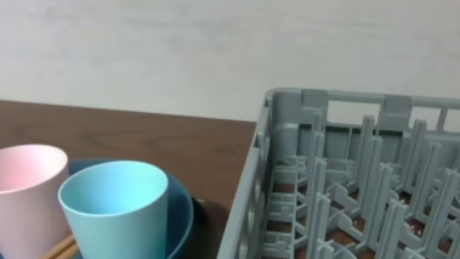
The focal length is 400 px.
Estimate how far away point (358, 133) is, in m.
0.460
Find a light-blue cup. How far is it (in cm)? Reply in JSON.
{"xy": [112, 196], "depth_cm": 31.4}
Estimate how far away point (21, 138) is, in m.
0.547
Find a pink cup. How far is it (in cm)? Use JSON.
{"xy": [1, 181], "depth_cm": 31.9}
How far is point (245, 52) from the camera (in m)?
0.565
